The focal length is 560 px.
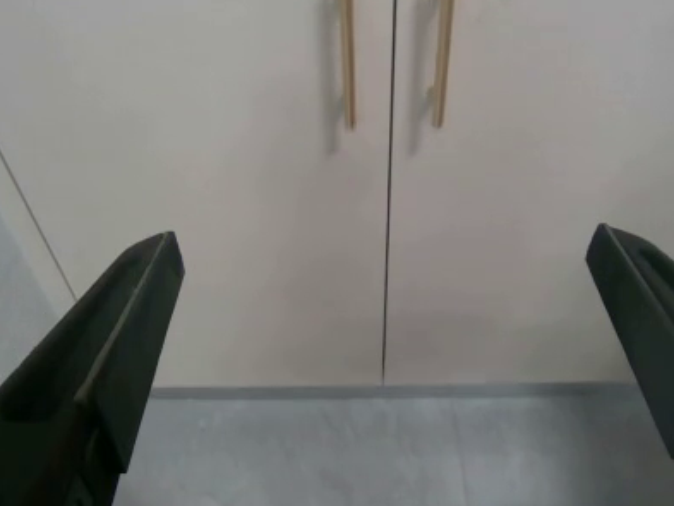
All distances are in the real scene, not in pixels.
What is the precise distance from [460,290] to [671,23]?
35.1cm

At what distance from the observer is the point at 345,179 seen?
57.1cm

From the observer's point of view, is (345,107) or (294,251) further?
(294,251)

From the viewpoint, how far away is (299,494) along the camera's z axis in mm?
811

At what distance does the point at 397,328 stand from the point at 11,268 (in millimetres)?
470

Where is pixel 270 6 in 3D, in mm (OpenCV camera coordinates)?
(-54, -199, 455)

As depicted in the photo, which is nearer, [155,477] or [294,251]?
[294,251]

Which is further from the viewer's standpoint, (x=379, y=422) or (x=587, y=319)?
(x=379, y=422)

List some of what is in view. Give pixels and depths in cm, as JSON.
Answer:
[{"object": "tiled floor", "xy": [383, 470], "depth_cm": 84.1}]

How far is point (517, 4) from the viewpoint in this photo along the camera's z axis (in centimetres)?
45.5

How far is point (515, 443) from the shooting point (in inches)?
34.36

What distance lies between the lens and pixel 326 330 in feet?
2.417

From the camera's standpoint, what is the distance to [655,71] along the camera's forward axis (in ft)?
1.624

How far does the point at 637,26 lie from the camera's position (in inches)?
18.41

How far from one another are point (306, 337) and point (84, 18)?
1.474 feet

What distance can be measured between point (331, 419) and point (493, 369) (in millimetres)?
278

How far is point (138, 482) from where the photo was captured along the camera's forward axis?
2.695ft

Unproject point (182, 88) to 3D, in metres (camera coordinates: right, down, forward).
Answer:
(-0.138, -0.147, 0.503)
